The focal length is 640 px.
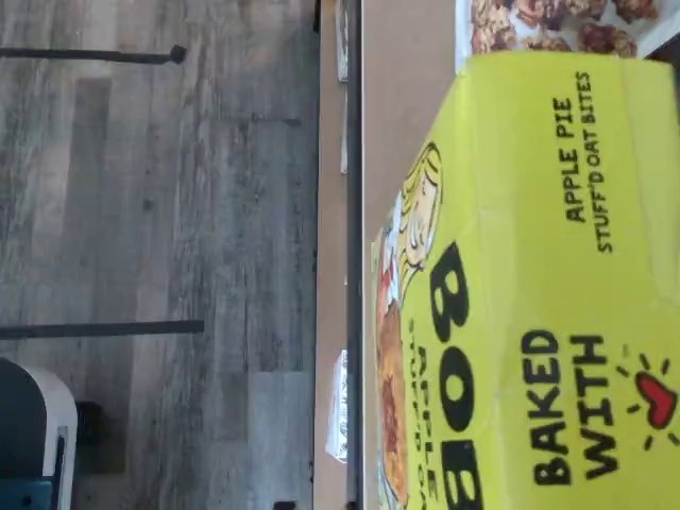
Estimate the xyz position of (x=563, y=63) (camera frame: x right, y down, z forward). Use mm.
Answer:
(47, -44, 141)

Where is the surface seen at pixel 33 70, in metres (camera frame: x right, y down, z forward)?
(-0.530, -0.329, 1.083)

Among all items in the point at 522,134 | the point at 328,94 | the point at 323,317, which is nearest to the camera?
the point at 522,134

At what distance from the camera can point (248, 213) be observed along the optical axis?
1046mm

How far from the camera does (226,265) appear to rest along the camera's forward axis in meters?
1.020

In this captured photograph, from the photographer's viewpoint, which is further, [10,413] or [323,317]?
[323,317]

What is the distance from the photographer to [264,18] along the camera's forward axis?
1.143m

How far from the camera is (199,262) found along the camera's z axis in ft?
3.336

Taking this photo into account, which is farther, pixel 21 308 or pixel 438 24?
pixel 21 308

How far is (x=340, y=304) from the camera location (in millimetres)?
944

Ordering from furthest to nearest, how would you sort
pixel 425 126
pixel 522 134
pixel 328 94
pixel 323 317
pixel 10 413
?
pixel 328 94 > pixel 323 317 > pixel 10 413 > pixel 425 126 > pixel 522 134

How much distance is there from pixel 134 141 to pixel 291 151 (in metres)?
0.258

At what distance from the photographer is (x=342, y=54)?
3.240 feet

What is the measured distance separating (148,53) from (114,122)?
140mm

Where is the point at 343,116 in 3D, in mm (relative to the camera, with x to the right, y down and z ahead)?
(-9, -238, 1015)

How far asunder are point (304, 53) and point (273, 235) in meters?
0.339

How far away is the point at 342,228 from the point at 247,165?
0.710 feet

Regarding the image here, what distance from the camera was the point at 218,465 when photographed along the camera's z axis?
0.941 m

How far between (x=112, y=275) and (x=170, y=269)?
8.8 centimetres

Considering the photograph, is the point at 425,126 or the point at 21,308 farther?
the point at 21,308

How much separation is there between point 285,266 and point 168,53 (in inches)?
16.85

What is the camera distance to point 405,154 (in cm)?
30.1

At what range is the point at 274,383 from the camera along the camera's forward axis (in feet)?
3.213
